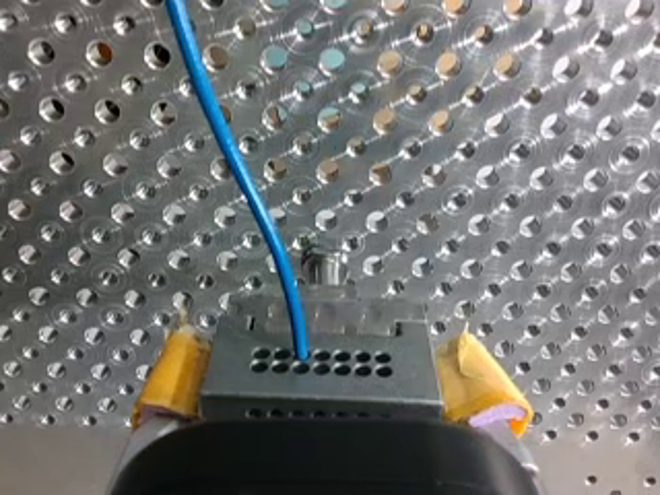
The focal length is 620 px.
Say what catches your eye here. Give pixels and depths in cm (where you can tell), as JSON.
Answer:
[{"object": "grey connector", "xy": [320, 361], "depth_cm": 11.5}, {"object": "blue cable", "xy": [232, 155]}]

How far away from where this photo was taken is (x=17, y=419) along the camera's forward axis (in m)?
0.294

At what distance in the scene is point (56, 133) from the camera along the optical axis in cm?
22.8

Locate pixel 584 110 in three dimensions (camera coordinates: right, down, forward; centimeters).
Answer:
(9.0, -4.9, 22.5)

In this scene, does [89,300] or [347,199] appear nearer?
[347,199]

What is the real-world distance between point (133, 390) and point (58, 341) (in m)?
0.041

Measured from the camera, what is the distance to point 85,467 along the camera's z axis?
31.0 centimetres

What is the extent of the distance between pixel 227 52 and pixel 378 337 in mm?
134

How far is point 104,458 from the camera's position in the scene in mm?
307

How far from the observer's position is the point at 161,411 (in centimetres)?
11.1

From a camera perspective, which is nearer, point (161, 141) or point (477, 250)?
point (161, 141)

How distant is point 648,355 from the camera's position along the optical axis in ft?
0.909

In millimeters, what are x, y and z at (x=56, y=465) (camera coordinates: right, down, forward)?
(-138, 110, 309)

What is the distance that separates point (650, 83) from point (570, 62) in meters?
0.030

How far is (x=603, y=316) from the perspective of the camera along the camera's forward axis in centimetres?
26.8

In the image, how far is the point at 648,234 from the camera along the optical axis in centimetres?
24.8

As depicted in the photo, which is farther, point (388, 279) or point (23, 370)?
point (23, 370)
